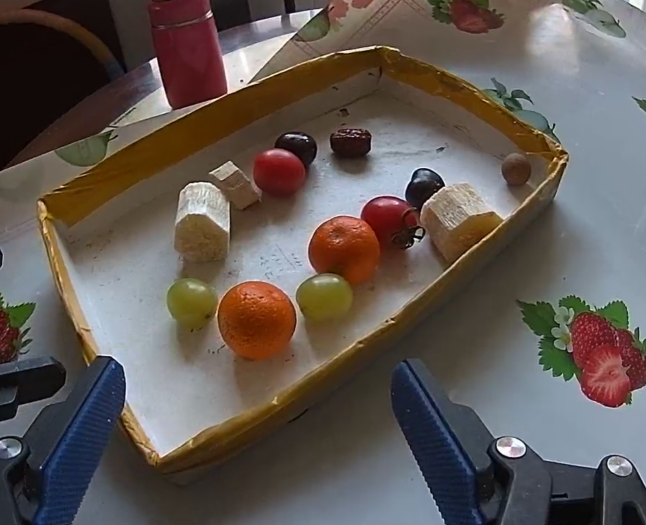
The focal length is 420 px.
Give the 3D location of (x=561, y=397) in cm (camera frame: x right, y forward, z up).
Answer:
(12.1, 17.9, -6.7)

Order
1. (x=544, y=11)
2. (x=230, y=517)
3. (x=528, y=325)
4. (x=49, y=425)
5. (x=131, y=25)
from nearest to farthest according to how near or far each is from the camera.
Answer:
(x=49, y=425)
(x=230, y=517)
(x=528, y=325)
(x=544, y=11)
(x=131, y=25)

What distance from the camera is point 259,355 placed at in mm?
183

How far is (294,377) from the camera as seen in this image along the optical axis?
0.189m

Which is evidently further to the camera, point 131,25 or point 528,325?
point 131,25

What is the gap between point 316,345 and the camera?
20.0 centimetres

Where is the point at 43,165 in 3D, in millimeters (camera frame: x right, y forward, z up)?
(-211, 265, 74)

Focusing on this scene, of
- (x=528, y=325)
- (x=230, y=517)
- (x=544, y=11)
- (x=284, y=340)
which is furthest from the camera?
(x=544, y=11)

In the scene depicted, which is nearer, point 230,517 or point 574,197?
point 230,517

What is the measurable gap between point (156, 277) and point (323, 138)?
0.163 metres

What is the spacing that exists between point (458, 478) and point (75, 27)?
1.353 metres

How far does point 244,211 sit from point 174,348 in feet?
0.337

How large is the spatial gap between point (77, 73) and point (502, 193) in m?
1.284

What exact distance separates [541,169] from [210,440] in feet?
0.856

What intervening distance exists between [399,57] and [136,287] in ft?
0.867

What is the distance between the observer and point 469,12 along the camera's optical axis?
38.6 centimetres

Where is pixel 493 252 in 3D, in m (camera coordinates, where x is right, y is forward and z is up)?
(0.093, 0.217, 0.005)

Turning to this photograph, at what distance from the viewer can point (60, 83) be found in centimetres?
104.3

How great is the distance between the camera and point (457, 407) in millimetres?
92

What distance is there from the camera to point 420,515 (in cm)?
14.7

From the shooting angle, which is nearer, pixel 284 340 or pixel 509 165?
pixel 284 340

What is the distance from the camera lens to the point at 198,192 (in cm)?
22.8

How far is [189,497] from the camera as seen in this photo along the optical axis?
149 mm
